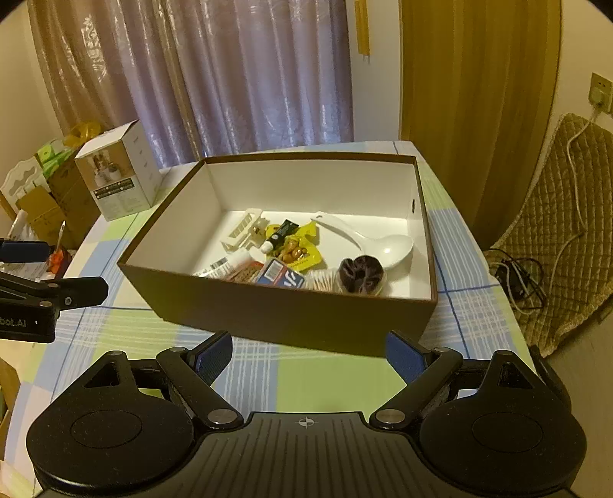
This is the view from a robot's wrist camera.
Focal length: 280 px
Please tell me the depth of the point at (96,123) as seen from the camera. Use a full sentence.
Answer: The point at (96,123) appears at a camera distance of 46.4 in.
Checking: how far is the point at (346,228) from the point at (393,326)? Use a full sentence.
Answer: The distance separating the point at (346,228) and the point at (393,326) is roughly 8.1 in.
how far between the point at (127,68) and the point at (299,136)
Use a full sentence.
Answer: The actual distance between the point at (127,68) and the point at (299,136) is close to 42.6 in.
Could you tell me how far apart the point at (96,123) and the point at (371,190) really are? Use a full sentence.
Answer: The point at (96,123) and the point at (371,190) sit about 65.8 in from each other.
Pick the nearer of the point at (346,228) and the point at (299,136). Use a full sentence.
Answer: The point at (346,228) and the point at (299,136) differ in depth, and the closer of them is the point at (346,228).
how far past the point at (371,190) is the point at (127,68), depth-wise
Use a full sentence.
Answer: In this image, the point at (127,68) is behind the point at (371,190) by roughly 24.1 in.
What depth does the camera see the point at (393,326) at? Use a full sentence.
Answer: The distance from the camera to the point at (393,326) is 9.7 in.
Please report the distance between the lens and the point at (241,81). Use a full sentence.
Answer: The distance from the camera to the point at (241,81) comes out to 49.5 in.
